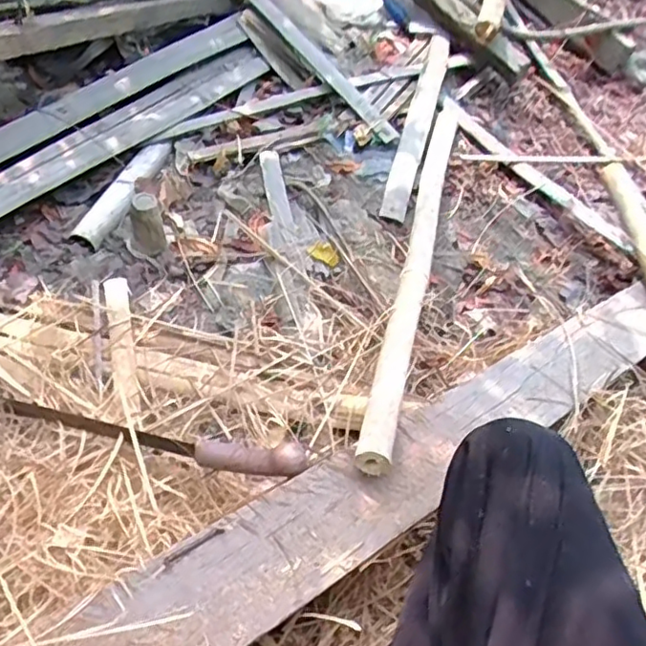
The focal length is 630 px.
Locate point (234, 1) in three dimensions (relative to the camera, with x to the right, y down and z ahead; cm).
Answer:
(-19.3, -70.1, 137.5)

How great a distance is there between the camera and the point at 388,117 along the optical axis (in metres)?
1.241

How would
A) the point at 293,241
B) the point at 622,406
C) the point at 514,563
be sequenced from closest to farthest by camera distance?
the point at 514,563, the point at 622,406, the point at 293,241

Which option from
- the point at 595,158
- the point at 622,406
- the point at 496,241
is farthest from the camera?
the point at 595,158

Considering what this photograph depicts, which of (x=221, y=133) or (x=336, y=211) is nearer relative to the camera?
(x=336, y=211)

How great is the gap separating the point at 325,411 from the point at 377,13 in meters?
1.178

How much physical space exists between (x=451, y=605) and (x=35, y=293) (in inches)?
27.46

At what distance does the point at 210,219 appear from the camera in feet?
3.469

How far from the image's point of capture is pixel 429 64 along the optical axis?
1415mm

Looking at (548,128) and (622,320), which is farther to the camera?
(548,128)

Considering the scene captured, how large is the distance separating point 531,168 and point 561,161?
0.360 ft

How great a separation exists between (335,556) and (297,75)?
105.5 cm

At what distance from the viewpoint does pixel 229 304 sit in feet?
3.062

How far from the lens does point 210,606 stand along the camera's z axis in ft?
1.807

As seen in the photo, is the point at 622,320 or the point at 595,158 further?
the point at 595,158

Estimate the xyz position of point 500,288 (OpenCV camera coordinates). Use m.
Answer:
(0.289, -0.057, 1.029)

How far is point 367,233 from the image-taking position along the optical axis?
107.0 centimetres

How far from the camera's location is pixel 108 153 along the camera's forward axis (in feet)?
3.446

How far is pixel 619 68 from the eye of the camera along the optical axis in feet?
5.384

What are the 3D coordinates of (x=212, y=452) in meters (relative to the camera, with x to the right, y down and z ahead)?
(-0.120, 0.141, 0.687)

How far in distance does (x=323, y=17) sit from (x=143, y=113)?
57.9cm

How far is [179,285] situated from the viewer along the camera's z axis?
0.961m

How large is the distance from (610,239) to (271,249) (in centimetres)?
58.0
